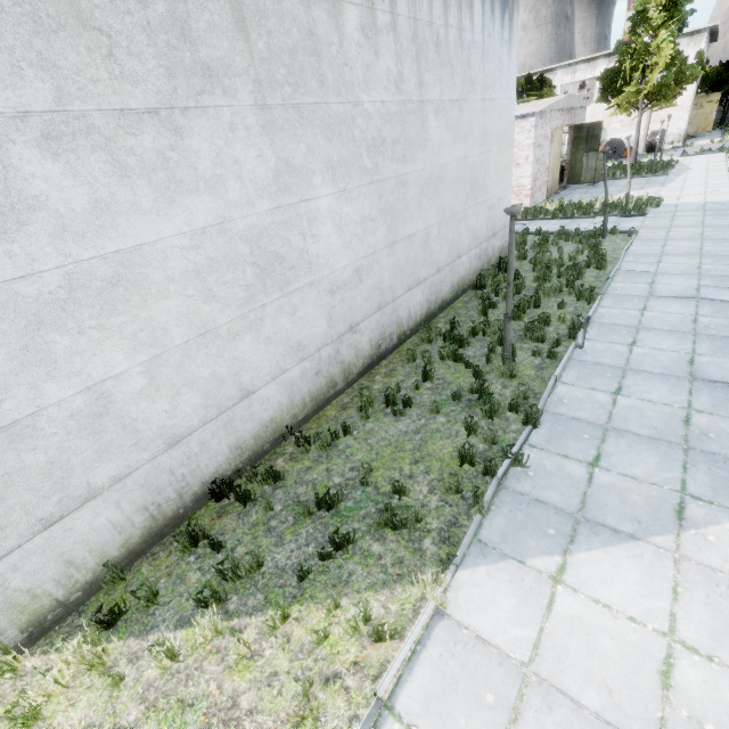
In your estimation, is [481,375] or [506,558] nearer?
[506,558]

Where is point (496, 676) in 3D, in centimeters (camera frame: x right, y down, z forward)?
(126, 298, 348)

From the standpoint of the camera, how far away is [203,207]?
4945mm

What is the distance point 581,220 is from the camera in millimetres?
18062

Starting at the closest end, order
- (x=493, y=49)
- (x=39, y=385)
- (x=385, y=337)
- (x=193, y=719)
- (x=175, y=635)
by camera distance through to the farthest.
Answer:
(x=193, y=719) < (x=39, y=385) < (x=175, y=635) < (x=385, y=337) < (x=493, y=49)

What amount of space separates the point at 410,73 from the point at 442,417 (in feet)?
23.7

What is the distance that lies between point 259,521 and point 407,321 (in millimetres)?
6045

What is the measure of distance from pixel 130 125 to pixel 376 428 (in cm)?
558

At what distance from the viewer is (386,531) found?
499 cm

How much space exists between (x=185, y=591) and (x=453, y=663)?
3.38 meters

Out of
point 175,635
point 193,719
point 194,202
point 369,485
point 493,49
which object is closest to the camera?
point 193,719

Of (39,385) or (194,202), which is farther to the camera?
(194,202)

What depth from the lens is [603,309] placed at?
31.5ft

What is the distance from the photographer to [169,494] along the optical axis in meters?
5.38

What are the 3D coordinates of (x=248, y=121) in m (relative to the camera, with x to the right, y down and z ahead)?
(-1.65, -3.47, 5.20)

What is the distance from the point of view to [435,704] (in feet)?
11.1

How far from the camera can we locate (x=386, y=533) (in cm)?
496

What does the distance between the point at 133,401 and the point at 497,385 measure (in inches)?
249

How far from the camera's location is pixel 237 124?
508 cm

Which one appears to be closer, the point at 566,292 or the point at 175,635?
the point at 175,635

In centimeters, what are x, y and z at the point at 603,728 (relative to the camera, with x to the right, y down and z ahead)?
(201, 307, 308)

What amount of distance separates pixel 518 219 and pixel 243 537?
20.8 metres

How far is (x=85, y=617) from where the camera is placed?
461 centimetres
